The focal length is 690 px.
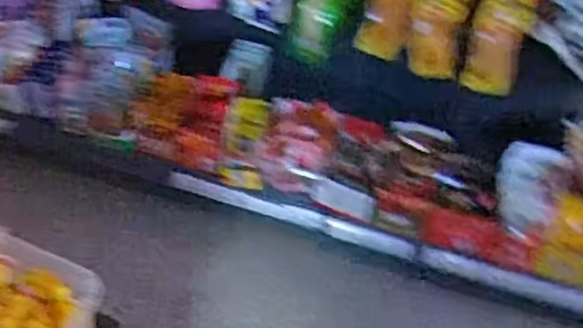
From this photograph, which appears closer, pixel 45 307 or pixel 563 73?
pixel 45 307

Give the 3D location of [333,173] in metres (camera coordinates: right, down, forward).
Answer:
(0.094, 0.020, 1.562)

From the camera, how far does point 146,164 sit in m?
1.661

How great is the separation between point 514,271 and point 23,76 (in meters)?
1.251

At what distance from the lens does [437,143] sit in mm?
1511

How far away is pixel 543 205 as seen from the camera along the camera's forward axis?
155.5cm

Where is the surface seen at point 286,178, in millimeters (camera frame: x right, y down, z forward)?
(-11, 32, 1573)

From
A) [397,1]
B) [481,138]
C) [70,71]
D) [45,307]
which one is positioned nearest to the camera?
[45,307]

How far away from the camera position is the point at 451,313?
1.566 meters

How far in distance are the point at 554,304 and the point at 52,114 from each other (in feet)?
4.048

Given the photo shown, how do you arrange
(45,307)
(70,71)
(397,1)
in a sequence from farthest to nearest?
1. (70,71)
2. (397,1)
3. (45,307)

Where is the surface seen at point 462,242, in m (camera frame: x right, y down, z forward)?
(0.375, 0.173, 1.577)

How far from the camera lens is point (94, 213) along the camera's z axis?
167.7 centimetres

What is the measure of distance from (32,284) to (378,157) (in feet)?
3.181

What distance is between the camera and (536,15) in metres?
1.335

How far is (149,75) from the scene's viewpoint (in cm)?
163.6

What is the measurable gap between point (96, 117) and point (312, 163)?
543mm

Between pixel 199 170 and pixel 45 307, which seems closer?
pixel 45 307

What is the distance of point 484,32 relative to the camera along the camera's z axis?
1.330m

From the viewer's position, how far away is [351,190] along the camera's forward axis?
1559 mm

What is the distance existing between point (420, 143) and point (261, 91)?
0.446m

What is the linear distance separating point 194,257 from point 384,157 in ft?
1.664
